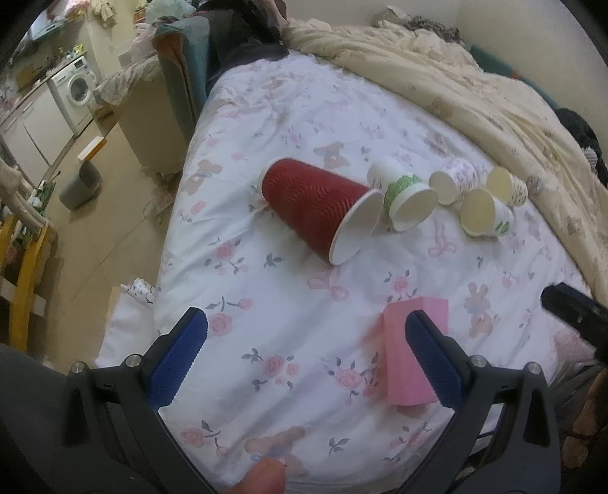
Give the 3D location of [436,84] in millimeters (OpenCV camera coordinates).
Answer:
(327, -396, 413)

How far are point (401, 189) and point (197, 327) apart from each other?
239mm

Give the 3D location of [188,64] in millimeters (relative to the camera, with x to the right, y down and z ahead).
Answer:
(-231, -355, 317)

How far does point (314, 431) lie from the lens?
0.506ft

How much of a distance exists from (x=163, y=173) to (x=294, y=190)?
891mm

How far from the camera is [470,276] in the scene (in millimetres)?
255

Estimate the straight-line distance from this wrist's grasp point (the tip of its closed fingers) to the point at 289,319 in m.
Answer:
0.089

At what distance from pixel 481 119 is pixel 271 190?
0.509 meters

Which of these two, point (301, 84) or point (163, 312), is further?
point (301, 84)

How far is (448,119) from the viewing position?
1.368 ft

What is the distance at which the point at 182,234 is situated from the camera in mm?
237

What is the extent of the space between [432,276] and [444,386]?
0.216m

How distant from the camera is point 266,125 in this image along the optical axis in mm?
364

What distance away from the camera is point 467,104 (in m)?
0.383

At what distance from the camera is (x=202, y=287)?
0.209 meters

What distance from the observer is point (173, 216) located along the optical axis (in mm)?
263

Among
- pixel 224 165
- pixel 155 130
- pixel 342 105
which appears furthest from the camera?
pixel 155 130

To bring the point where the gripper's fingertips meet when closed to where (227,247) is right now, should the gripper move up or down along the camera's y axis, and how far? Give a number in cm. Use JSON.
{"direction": "up", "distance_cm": 3.1}

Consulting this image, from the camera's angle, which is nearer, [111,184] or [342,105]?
[342,105]

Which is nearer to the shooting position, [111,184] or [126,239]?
[126,239]

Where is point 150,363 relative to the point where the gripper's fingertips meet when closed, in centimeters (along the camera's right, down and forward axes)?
(-5.5, 0.8, -6.8)

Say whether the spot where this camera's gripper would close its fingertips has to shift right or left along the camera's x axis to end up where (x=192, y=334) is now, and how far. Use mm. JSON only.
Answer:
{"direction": "left", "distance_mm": 51}

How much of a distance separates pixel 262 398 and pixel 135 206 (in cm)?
106.6

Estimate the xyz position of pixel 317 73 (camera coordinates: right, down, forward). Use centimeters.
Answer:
(3.2, -46.4, 51.4)

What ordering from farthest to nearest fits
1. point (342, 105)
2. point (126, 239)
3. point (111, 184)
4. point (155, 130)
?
point (111, 184)
point (126, 239)
point (155, 130)
point (342, 105)

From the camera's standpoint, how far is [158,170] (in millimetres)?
809

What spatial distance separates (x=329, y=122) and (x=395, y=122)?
15.2 cm
